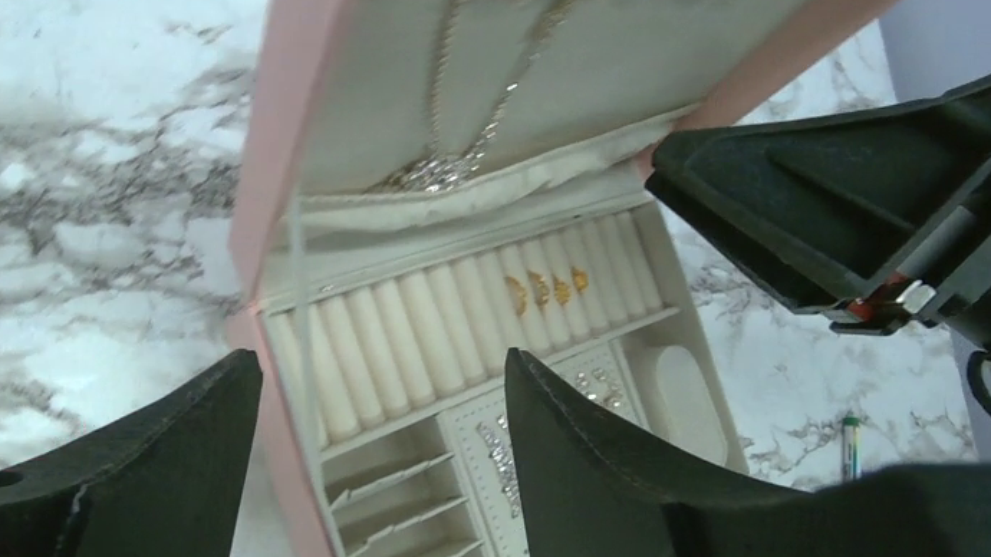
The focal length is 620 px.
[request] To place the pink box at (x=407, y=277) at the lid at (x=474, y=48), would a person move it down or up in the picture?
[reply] up
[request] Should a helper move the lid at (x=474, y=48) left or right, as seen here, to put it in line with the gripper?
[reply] left
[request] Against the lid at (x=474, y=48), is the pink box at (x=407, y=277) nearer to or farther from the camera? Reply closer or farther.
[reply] farther
